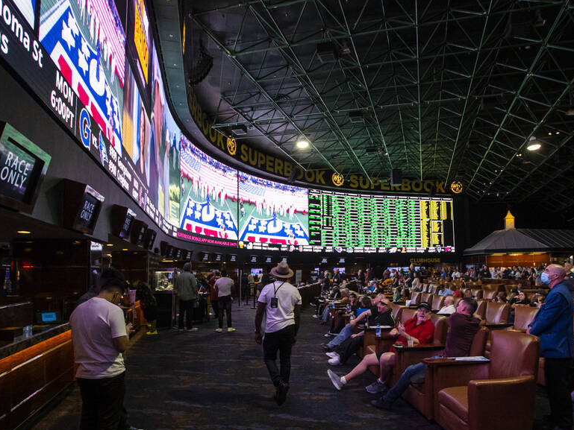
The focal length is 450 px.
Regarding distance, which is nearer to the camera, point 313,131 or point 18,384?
point 18,384

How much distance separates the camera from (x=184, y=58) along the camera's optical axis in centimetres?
1137

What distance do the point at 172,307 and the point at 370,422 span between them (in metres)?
8.03

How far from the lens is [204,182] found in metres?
16.2

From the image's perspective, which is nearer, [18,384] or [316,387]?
[18,384]

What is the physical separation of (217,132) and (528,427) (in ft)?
52.2

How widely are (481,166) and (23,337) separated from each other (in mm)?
22786

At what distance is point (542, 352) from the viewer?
3.79m

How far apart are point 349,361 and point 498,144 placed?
55.0 feet

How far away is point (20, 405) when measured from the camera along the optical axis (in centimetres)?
398

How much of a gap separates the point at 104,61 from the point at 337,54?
757 cm

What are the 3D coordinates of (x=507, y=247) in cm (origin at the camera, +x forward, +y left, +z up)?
(2462, -1242, -185)

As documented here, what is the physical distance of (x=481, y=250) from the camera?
1007 inches

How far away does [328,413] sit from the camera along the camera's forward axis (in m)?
4.31

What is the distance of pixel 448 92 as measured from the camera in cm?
1460

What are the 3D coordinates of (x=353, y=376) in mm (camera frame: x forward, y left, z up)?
(5256, -786, -1899)

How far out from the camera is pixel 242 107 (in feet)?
53.2

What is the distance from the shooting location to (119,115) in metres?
6.72

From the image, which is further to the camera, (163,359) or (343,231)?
(343,231)

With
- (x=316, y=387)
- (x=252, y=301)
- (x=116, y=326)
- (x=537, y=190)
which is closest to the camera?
(x=116, y=326)

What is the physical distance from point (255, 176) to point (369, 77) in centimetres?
797

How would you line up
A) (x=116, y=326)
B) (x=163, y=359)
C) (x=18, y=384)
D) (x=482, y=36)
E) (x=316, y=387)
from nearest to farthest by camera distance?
1. (x=116, y=326)
2. (x=18, y=384)
3. (x=316, y=387)
4. (x=163, y=359)
5. (x=482, y=36)

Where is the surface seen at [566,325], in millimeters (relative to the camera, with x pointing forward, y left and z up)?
(3740, -2412, -955)
